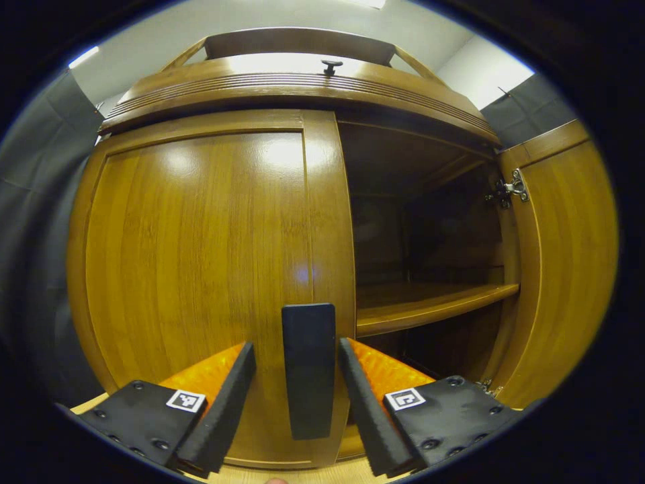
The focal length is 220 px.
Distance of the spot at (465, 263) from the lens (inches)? 12.8 in
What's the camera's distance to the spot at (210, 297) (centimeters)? 13.6 cm
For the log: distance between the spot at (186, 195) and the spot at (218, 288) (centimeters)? 8.7 cm
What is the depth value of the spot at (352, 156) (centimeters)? 27.1 cm
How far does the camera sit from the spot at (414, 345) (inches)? 18.1 in
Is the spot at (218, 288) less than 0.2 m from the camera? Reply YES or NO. YES
